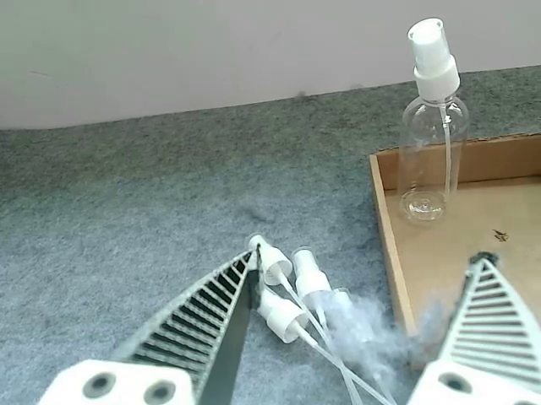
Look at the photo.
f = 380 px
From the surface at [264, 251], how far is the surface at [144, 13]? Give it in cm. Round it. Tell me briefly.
Just about 29 centimetres.
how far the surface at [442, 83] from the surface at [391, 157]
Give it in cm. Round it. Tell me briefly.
Estimated: 9 centimetres.
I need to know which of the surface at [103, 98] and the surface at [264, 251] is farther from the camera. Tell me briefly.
The surface at [103, 98] is farther.
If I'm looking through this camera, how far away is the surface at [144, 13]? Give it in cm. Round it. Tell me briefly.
39 centimetres or so.
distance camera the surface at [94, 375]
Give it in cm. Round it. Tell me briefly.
Close to 7 centimetres.
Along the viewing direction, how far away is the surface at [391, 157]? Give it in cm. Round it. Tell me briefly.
Depth: 29 centimetres.
